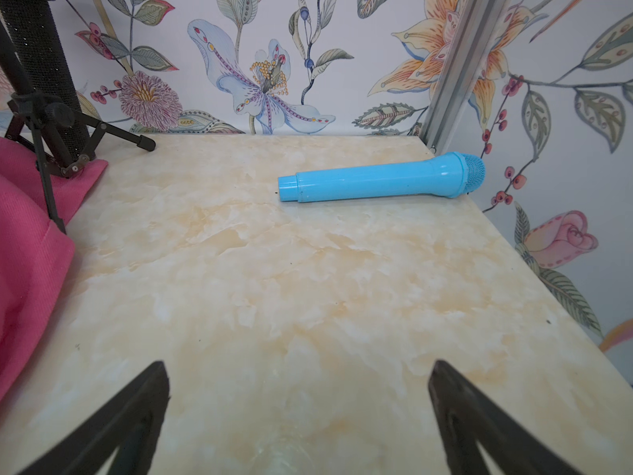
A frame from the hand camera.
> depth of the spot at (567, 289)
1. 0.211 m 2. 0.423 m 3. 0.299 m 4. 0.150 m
3
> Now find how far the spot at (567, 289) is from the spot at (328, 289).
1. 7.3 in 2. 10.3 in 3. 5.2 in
2
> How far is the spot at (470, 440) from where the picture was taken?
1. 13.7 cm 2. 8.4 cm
2
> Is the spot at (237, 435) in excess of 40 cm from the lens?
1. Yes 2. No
2
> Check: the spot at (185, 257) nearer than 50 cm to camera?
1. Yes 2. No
1
